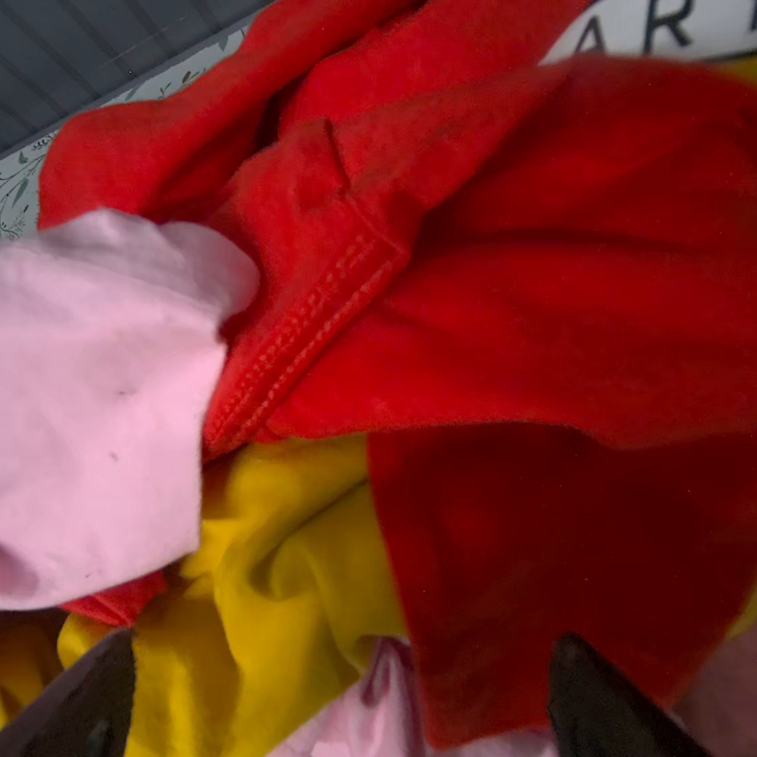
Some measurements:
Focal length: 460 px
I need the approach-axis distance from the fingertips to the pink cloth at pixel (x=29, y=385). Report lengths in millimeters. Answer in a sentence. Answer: For the fingertips to be even with the pink cloth at pixel (x=29, y=385), the arm must advance 42mm.
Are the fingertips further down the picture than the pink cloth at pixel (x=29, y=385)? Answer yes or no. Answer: Yes.
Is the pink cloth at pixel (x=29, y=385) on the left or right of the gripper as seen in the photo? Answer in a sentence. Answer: To reach the pink cloth at pixel (x=29, y=385), the hand has to go left.
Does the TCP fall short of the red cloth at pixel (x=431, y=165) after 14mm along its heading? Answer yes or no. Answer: Yes
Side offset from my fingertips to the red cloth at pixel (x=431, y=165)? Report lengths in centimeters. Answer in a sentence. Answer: I need to move sideways to line up with the red cloth at pixel (x=431, y=165), and the move is 1.8cm to the right.
